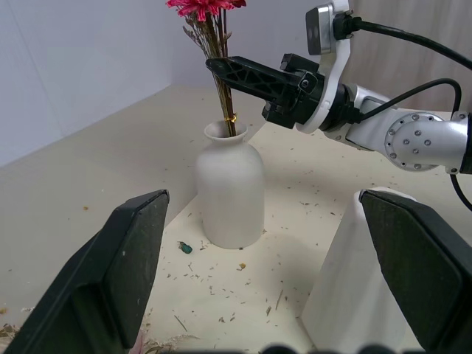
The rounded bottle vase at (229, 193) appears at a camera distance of 11.8in.
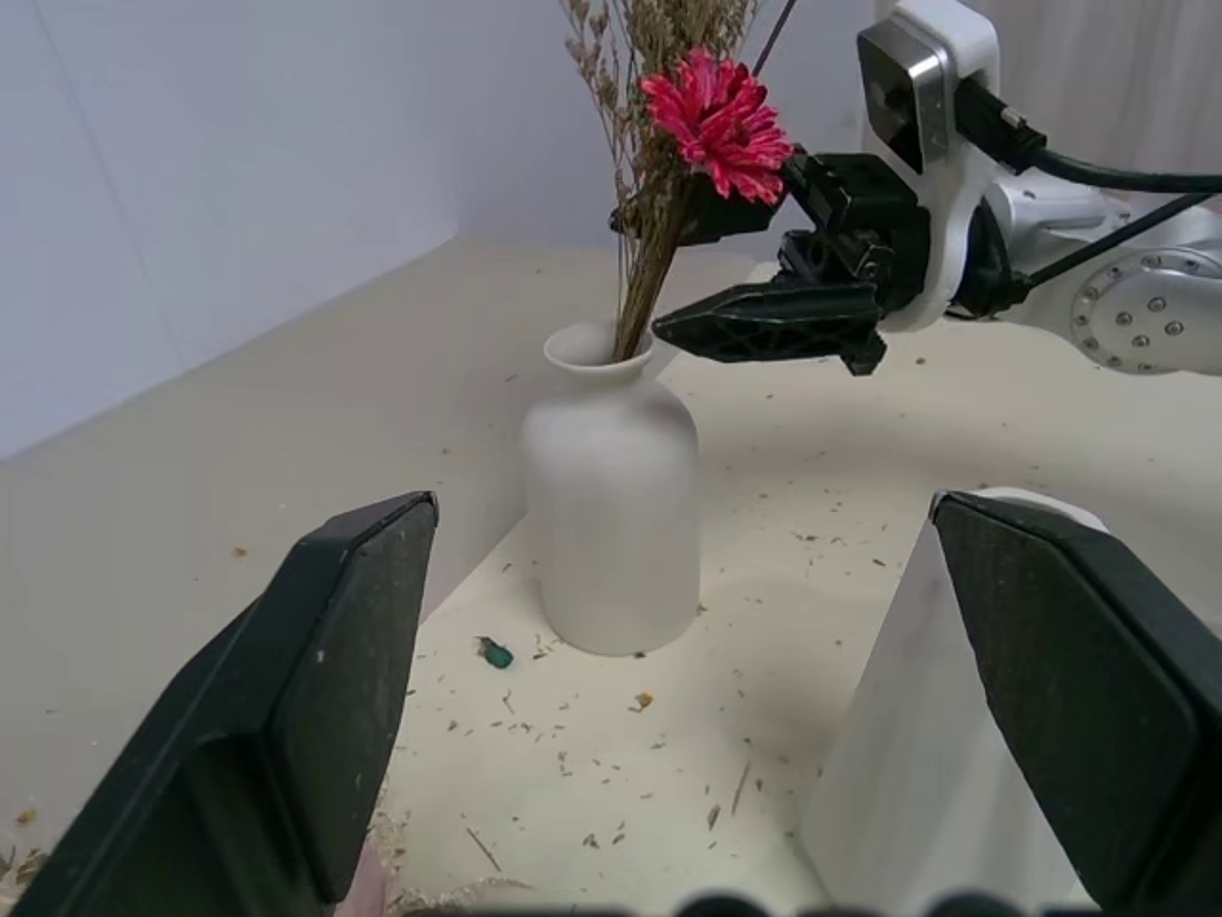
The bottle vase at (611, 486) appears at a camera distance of 11.6in.
